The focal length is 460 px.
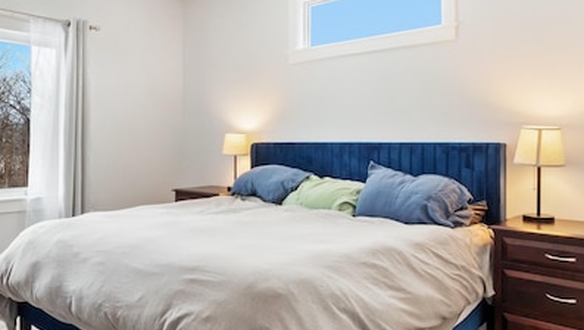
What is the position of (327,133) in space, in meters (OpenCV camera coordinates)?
(0.27, -0.26, 3.80)

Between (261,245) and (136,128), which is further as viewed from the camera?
(136,128)

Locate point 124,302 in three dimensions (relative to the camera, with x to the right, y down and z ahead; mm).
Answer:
(-594, 486, 1581)

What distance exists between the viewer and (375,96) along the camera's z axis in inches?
139

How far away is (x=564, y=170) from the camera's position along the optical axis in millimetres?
2852

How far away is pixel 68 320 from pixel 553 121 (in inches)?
110

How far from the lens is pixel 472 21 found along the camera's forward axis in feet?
10.3

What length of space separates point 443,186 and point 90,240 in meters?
1.88

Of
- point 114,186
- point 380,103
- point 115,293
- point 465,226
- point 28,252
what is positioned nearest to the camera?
point 115,293

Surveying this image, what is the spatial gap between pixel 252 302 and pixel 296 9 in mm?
3124

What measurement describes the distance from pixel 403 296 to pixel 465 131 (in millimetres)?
1699

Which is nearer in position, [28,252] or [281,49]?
[28,252]

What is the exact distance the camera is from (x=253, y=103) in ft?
14.1

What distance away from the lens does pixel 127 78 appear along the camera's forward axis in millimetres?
4302

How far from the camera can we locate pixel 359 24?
3.69 metres

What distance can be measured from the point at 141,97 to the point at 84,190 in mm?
1144

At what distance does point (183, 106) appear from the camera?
4.88 meters

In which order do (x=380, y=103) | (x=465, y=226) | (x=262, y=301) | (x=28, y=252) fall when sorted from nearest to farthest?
(x=262, y=301) → (x=28, y=252) → (x=465, y=226) → (x=380, y=103)

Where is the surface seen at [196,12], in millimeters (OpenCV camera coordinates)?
(-1008, -1592, 4750)

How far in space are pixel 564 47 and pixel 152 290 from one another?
263cm

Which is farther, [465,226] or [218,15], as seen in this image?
[218,15]

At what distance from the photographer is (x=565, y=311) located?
234 centimetres

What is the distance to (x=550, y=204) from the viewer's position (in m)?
2.90
